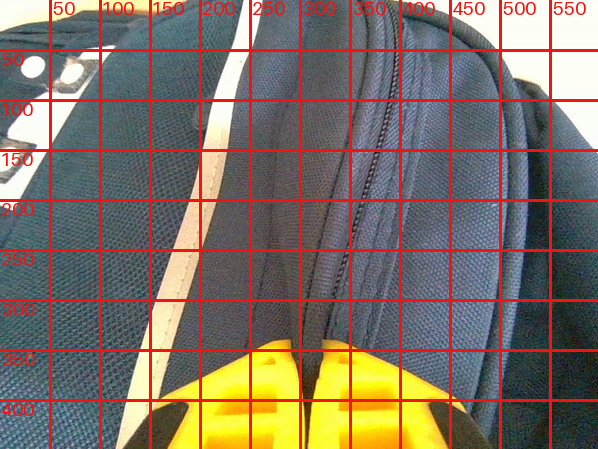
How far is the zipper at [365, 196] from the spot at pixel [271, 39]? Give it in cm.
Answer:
approximately 7.3 cm
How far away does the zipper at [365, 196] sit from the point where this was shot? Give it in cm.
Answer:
approximately 9.2 cm
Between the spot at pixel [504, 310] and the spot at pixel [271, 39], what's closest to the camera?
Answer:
the spot at pixel [504, 310]
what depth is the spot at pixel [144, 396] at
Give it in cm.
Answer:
approximately 11.0 cm
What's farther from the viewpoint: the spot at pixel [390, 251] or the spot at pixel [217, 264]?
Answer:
the spot at pixel [217, 264]
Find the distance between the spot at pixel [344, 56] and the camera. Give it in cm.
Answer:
approximately 10.3 cm
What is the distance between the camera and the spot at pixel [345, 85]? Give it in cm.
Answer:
approximately 9.8 cm
